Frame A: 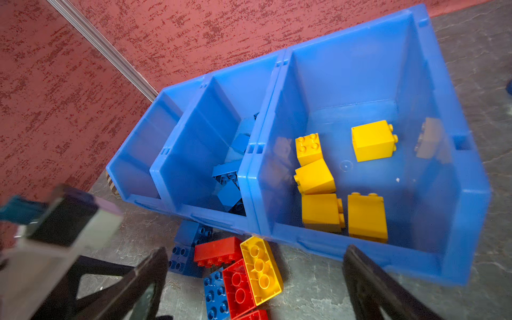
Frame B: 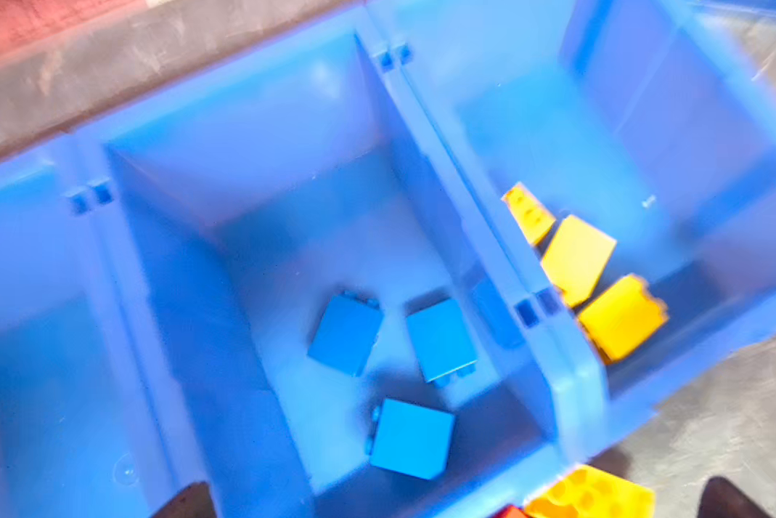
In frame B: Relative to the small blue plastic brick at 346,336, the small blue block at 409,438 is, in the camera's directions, 41 mm to the right, 44 mm down and 33 mm back.
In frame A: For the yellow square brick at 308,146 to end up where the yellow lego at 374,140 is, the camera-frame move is 71 mm to the right, 4 mm up and 28 mm back.
